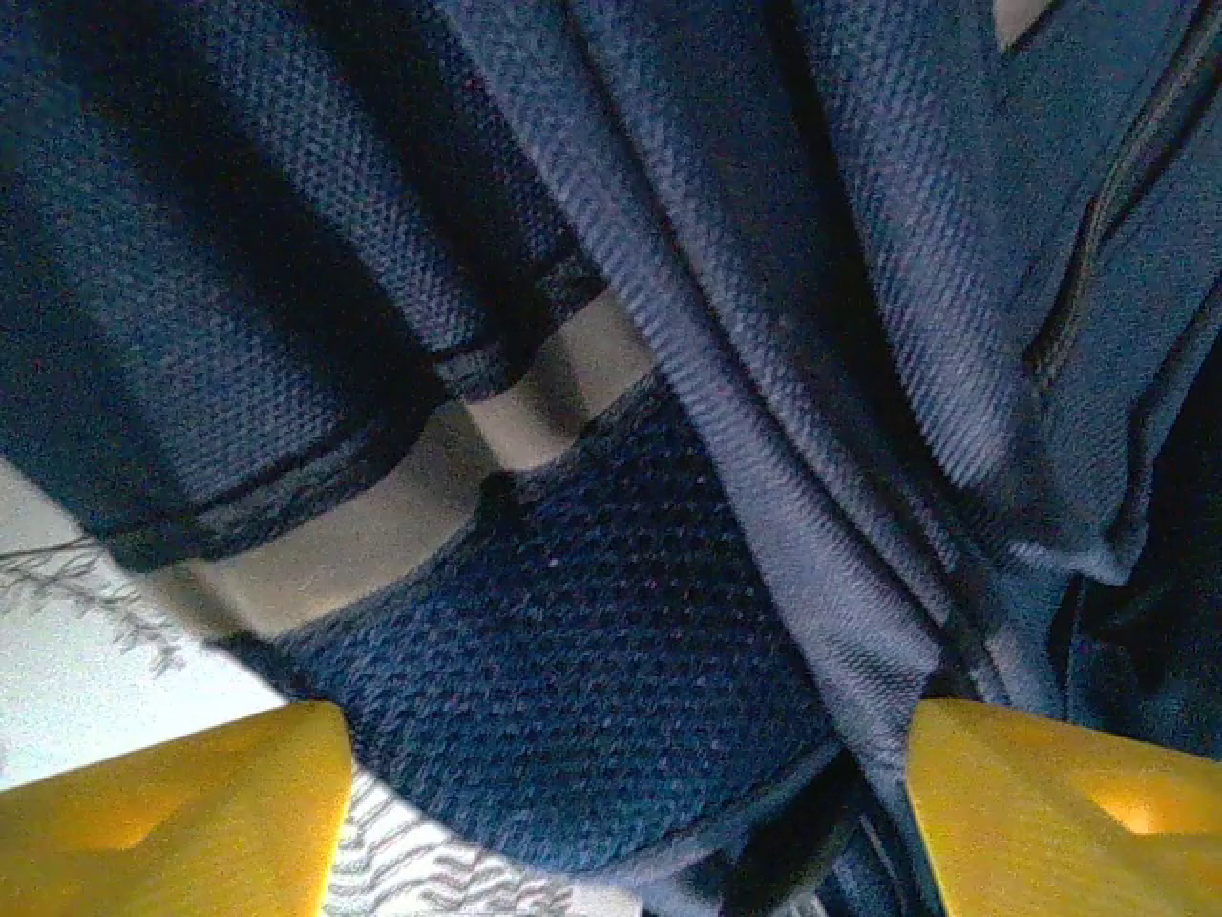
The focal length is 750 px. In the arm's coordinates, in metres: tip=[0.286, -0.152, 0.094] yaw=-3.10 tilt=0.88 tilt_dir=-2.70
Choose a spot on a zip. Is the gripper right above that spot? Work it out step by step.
Zip: pixel (1051, 348)
Going straight down, the gripper lands at: (620, 727)
Gap right in the picture ≈ 0.059 m
Gap up in the picture ≈ 0.047 m
Picture right, in the arm's axes = (cos(yaw), sin(yaw)) = (cos(-3.10), sin(-3.10)) = (-0.999, -0.042)
Picture up, in the arm's axes = (-sin(yaw), cos(yaw)) = (0.042, -0.999)
Move = gap right · picture right + gap up · picture up = 0.059 · (-0.999, -0.042) + 0.047 · (0.042, -0.999) = (-0.057, -0.049) m
New position = tip + move = (0.286, -0.152) + (-0.057, -0.049) = (0.229, -0.201) m
Length of the move = √((-0.057)² + (-0.049)²) = 0.075 m
Lined up (within 0.02 m)? 0.075 ≥ 0.02, so no
